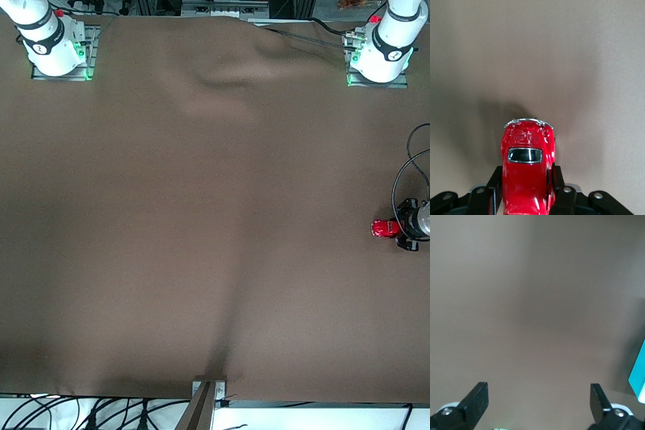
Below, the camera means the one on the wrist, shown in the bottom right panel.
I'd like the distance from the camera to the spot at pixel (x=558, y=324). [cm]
56.2

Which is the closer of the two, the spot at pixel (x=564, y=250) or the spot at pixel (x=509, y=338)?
spot at pixel (x=564, y=250)

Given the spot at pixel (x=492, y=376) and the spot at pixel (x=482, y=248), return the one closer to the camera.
spot at pixel (x=482, y=248)

